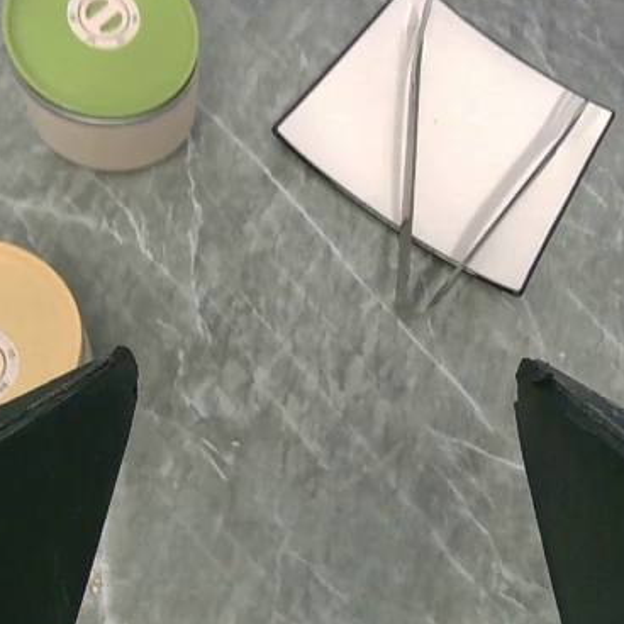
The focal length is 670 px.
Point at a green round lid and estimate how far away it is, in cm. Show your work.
Pixel: (99, 24)
Edge pixels: (4, 30), (197, 30)
Apparent span = 197 - 4 = 193 px
Physical span: about 11.4 cm
Distance = focal length * physical span / apparent span = 670 * 11.4 / 193 = 39.6 cm
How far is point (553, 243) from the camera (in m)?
0.528
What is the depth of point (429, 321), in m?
0.475
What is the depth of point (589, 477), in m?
0.104
